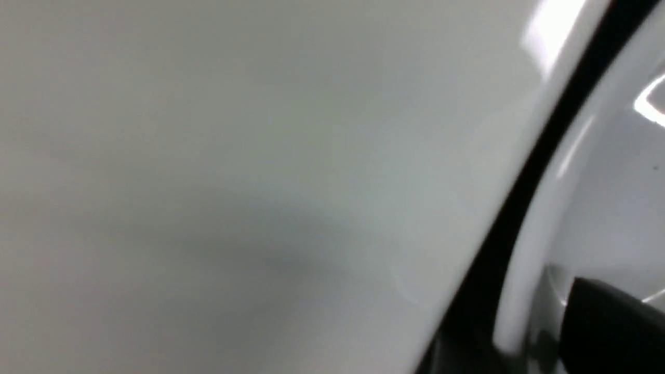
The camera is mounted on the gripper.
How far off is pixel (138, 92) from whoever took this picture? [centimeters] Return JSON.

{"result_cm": 7.4}

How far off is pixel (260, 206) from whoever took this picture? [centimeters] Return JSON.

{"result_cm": 8.9}

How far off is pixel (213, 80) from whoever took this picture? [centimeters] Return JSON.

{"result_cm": 7.7}

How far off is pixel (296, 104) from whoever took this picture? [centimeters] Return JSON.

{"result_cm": 8.3}

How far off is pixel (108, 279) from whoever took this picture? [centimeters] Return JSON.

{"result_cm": 8.5}

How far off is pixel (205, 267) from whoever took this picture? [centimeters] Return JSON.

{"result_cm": 9.1}

